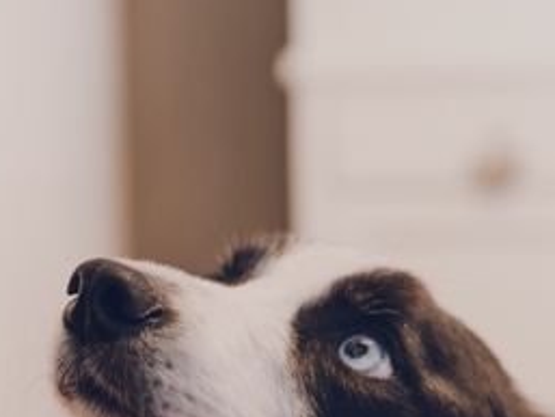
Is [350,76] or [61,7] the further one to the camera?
[350,76]

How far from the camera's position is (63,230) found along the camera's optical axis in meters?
0.72

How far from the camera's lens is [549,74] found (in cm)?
178

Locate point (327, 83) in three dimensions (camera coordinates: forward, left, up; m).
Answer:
(1.79, -0.06, 0.15)

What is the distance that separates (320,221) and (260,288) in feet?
3.32

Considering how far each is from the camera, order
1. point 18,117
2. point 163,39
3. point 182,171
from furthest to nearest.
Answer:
point 163,39, point 182,171, point 18,117

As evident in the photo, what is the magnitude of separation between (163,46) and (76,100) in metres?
1.11

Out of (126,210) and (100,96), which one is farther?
(100,96)

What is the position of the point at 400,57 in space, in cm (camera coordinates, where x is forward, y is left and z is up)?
(187, -15, 19)

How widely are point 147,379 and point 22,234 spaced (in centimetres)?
20

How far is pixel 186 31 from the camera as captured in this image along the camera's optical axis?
2.21 metres

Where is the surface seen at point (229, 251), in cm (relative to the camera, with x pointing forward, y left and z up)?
(62, 2, -2)

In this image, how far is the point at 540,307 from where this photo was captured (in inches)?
51.3

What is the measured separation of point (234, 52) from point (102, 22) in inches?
35.4

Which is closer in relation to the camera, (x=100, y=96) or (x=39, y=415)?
(x=39, y=415)

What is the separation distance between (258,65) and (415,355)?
168cm

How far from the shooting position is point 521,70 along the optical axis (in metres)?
1.78

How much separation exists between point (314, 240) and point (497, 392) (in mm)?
101

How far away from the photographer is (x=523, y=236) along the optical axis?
1.50 metres

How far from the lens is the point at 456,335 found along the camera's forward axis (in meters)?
0.58

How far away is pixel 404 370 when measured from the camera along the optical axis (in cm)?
58

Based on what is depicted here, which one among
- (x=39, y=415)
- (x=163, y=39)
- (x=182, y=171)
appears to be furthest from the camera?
(x=163, y=39)

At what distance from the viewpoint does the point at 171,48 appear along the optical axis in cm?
215
